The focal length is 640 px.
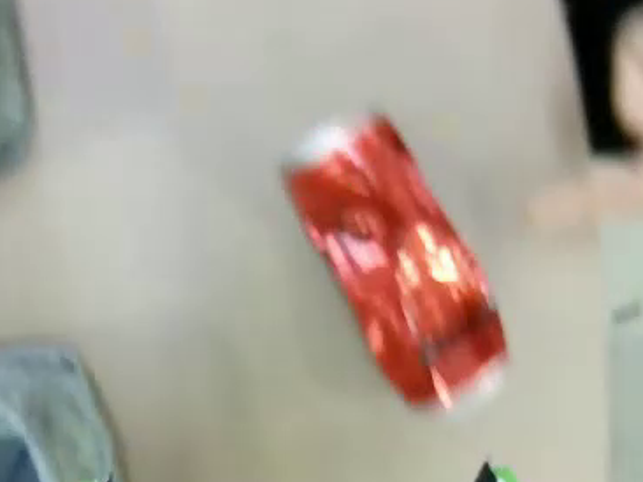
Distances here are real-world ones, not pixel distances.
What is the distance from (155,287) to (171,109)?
0.269 ft

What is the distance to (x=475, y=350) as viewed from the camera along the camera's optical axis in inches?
10.37

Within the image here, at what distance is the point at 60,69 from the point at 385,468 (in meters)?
0.249

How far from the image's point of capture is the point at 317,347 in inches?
11.77

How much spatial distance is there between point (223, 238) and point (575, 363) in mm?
196

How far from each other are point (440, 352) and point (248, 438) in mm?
101

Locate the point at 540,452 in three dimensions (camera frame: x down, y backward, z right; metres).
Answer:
(0.111, -0.321, 0.120)

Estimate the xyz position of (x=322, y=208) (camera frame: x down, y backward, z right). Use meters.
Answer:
(-0.014, -0.268, 0.000)

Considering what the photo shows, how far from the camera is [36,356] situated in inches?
10.44

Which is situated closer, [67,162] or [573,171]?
[67,162]

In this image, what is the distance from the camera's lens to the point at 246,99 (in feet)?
0.962

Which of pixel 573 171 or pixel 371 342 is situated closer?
pixel 371 342

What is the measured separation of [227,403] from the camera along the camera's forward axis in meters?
0.291

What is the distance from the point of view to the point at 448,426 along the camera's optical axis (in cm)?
31.1

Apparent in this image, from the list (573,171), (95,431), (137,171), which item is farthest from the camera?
(573,171)

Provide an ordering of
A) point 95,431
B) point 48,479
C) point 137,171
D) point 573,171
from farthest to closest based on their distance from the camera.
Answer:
1. point 573,171
2. point 137,171
3. point 95,431
4. point 48,479

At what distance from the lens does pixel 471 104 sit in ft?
1.029

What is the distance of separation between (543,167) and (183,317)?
196 millimetres

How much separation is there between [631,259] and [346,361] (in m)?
1.231

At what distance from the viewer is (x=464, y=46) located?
1.027 ft

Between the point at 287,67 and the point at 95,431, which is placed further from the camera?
the point at 287,67

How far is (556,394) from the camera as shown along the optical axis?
0.323m

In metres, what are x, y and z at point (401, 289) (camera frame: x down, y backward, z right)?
(0.020, -0.264, 0.033)
